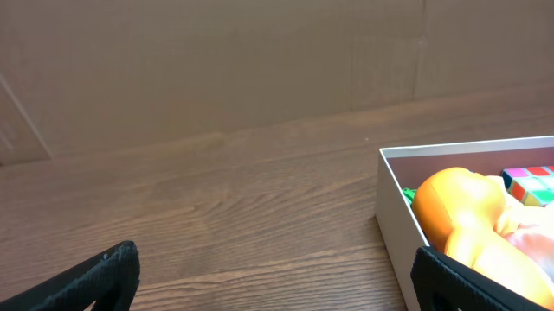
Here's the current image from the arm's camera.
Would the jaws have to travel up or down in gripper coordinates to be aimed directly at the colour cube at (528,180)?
down
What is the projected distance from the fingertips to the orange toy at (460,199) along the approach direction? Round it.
5 inches
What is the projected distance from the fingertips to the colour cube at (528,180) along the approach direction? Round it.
7 inches
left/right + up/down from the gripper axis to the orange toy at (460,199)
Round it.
6 inches to the right and 2 inches down
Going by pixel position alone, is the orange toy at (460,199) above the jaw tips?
yes
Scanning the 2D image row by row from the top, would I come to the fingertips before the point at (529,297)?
yes
